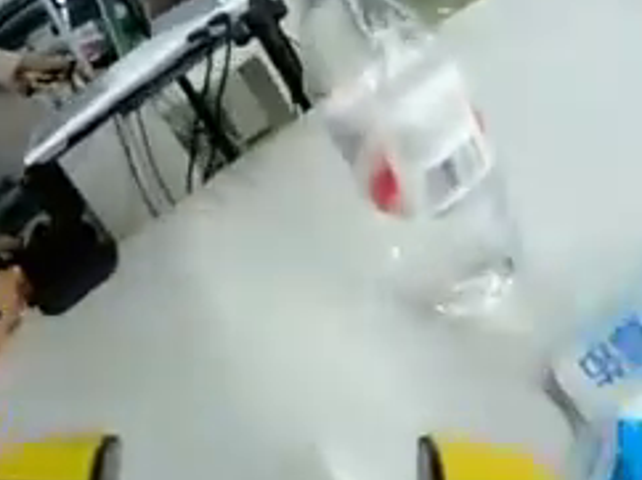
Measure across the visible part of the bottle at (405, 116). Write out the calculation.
Physical size ≈ 5.5 cm
Edge pixels: (339, 149), (465, 87)
Size in the image = √((465 − 339)² + (149 − 87)²) = 140 px
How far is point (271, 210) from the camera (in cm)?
45.6
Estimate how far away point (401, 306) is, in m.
0.273
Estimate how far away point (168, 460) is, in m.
0.263
